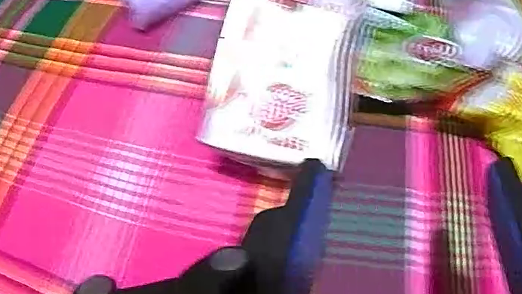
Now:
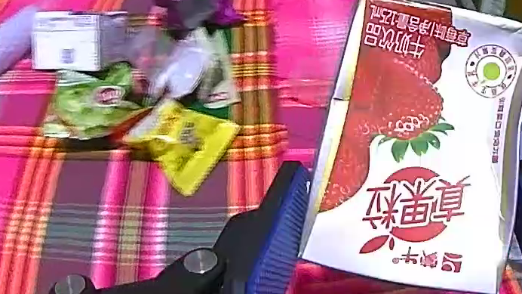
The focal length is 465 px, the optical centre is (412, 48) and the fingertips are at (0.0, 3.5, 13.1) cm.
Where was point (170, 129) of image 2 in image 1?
[520, 102]
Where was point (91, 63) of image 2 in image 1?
[399, 2]
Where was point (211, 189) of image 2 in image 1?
out of view
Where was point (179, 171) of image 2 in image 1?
out of view
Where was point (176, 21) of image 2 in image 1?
out of view
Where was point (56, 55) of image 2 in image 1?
out of view
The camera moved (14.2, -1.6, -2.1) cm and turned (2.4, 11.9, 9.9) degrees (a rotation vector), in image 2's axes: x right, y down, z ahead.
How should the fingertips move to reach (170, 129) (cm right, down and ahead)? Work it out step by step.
Same point in image 1: (520, 102)
Lens distortion: too large to triangulate
Estimated depth ≈ 22.6 cm
Right of the camera ≈ -13.2 cm
Down from the camera ≈ 4.4 cm
Offset = (right, down, depth) - fingertips = (-13.2, 4.4, 22.6) - (0.0, 3.5, 13.1) = (-13.2, 0.9, 9.5) cm
Between the fingers? no
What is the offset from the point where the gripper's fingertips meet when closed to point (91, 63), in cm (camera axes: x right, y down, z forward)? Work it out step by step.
Same point in image 1: (399, 2)
Lens distortion: too large to triangulate
Estimated depth ≈ 23.5 cm
Right of the camera ≈ -19.6 cm
Down from the camera ≈ 0.9 cm
Offset = (right, down, depth) - fingertips = (-19.6, 0.9, 23.5) - (0.0, 3.5, 13.1) = (-19.6, -2.6, 10.4) cm
Between the fingers? no
